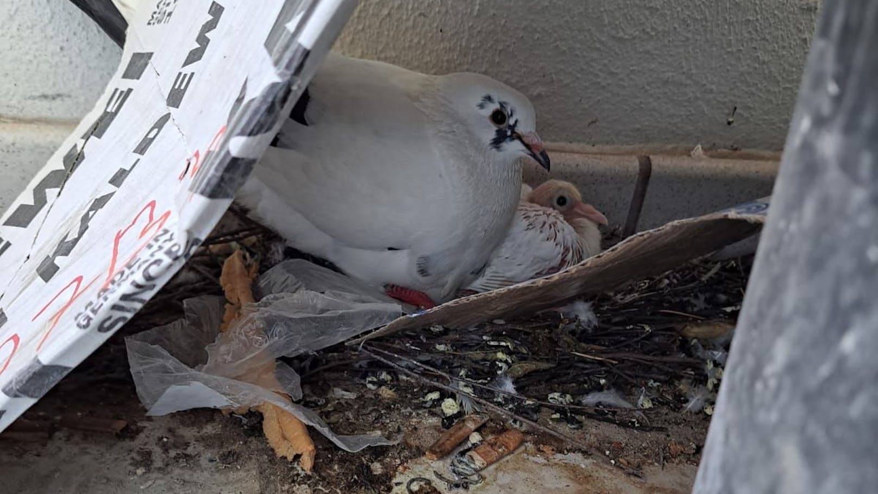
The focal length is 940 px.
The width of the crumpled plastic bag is twelve centimetres.
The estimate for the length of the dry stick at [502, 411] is twenty centimetres.
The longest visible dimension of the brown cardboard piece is twenty-nine centimetres.
